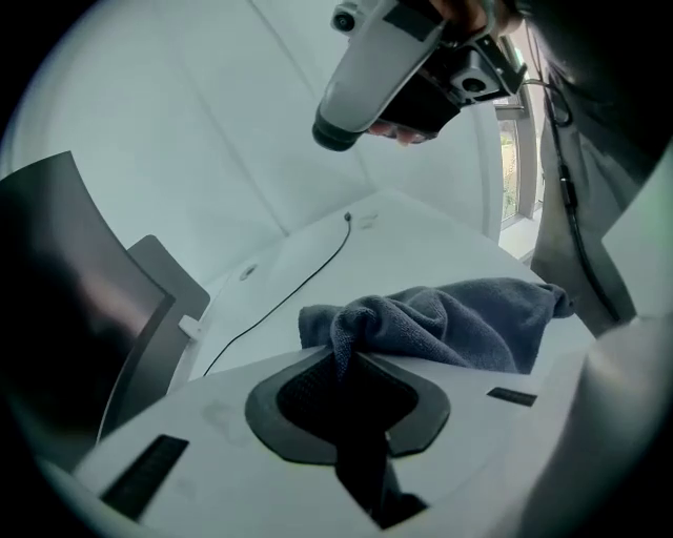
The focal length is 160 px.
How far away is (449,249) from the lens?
0.184 meters

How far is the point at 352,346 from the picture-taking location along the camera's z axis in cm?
9.6

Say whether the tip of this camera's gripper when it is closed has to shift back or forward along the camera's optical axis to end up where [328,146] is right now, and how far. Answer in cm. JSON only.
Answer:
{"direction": "back", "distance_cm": 2.9}

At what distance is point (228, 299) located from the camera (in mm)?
353

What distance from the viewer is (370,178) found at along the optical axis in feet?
1.467

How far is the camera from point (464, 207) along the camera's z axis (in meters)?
0.497

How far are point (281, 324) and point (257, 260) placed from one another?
1.103ft

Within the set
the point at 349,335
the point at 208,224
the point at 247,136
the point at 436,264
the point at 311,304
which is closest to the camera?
the point at 349,335

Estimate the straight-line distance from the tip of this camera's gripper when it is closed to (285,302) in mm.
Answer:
170

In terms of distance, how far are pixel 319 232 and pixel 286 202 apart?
0.170 metres

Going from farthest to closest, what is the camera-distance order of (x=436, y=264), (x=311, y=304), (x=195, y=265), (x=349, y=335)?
(x=195, y=265) > (x=311, y=304) > (x=436, y=264) > (x=349, y=335)

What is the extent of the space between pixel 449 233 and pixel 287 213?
17.80 inches

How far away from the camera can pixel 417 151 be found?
0.402 m

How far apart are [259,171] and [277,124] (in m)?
0.151

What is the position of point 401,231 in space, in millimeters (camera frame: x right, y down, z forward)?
(107, -62, 260)

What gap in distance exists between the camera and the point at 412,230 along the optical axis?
0.249m

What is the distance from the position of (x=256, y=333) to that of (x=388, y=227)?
0.293m

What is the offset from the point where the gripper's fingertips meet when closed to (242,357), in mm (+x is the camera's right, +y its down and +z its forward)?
(-148, 78, 80)

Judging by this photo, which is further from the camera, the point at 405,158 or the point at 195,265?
the point at 195,265

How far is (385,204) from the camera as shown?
0.378 metres

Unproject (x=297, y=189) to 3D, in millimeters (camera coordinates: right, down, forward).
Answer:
(-130, -240, 452)

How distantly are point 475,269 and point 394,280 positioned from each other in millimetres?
95

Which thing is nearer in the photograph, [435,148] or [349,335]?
[349,335]

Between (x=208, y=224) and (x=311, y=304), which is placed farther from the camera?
(x=208, y=224)

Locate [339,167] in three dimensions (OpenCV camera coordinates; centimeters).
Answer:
(-0.1, -29.8, 42.8)

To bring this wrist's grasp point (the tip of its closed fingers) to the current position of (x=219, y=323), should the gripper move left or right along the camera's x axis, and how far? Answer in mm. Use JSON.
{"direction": "left", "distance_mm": 271}

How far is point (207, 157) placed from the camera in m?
0.360
